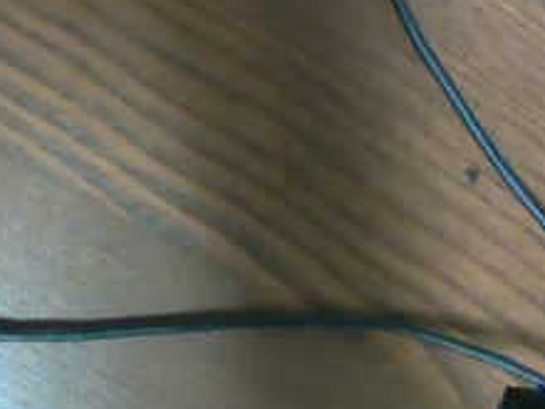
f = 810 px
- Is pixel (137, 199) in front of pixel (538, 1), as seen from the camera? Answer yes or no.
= Yes
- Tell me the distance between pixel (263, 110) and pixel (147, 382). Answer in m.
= 0.100
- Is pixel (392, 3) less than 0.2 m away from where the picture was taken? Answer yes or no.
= No
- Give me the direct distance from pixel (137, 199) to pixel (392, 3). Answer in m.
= 0.116
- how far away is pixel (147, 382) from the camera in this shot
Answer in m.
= 0.269
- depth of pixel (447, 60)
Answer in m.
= 0.302
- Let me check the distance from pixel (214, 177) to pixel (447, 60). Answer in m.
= 0.097
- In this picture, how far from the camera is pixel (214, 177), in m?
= 0.274
